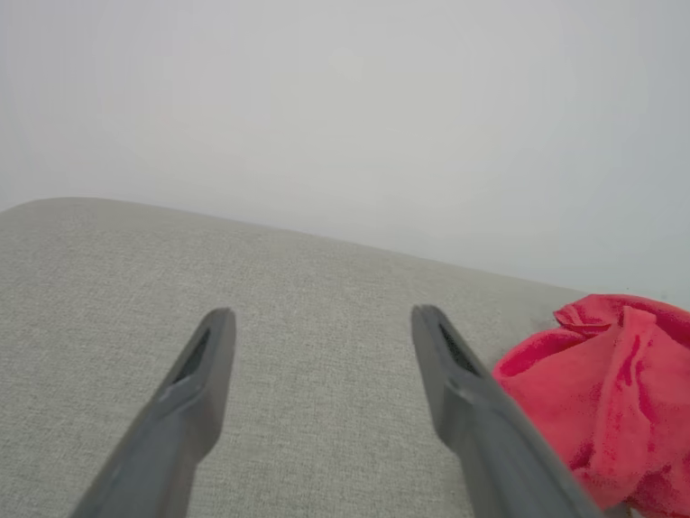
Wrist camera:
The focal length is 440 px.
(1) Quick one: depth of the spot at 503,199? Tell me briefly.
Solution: The depth is 25.7 in.
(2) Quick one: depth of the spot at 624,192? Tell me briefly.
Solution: The depth is 25.8 in.
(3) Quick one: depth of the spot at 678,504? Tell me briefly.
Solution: The depth is 8.7 in.
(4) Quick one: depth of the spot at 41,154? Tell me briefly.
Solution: The depth is 23.5 in.
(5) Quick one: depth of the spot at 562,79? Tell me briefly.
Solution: The depth is 22.8 in.
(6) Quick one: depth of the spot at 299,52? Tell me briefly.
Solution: The depth is 21.7 in.
